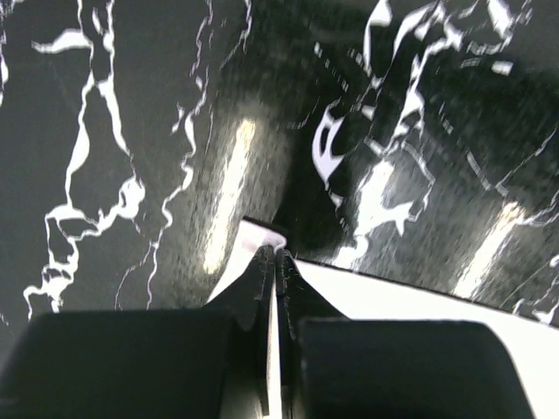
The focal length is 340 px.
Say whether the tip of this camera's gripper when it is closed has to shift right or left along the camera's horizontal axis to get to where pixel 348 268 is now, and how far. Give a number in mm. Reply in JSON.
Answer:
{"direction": "right", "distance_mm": 32}

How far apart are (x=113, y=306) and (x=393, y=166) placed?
0.15m

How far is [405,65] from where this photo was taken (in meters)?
0.12

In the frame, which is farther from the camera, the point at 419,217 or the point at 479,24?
the point at 419,217

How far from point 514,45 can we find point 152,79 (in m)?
0.13

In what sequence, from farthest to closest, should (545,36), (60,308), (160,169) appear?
(60,308) > (160,169) > (545,36)

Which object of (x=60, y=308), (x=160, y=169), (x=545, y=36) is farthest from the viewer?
(x=60, y=308)

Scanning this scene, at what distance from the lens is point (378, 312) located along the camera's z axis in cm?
15.6

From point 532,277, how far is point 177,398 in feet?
0.51

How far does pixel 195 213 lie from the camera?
15.0cm

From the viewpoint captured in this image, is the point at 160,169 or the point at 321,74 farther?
the point at 160,169

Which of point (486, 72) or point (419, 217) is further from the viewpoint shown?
point (419, 217)

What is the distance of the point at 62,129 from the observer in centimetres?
14.2

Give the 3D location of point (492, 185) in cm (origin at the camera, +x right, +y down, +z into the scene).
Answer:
(8.2, -1.1, 13.0)

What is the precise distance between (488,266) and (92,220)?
0.584 ft

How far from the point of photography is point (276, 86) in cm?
12.6

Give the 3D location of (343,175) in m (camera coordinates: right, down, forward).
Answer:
(0.025, -0.015, 0.136)

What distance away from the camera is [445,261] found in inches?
5.71

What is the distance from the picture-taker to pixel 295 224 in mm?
146

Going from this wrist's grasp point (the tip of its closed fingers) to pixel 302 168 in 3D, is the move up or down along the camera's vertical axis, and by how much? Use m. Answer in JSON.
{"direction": "up", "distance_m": 0.037}

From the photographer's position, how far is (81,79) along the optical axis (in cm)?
13.3

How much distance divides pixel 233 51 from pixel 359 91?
48mm

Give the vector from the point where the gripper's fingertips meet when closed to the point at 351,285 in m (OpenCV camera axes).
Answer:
(0.034, 0.013, 0.004)

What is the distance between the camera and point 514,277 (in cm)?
14.4

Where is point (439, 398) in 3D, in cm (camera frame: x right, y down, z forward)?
(1.4, 1.6, 2.9)

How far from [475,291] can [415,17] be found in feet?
0.37

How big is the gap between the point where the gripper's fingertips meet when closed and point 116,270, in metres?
0.08
